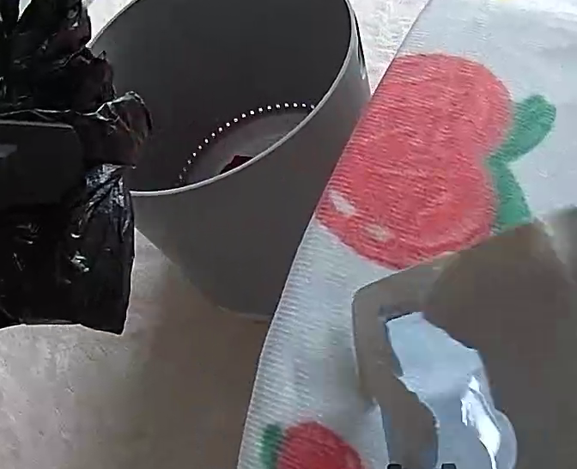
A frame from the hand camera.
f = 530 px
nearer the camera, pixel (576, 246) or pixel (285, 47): pixel (576, 246)
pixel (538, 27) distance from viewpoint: 6.7 inches
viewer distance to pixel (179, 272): 24.2 inches
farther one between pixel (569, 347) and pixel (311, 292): pixel (311, 292)
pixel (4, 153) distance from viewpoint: 3.1 inches
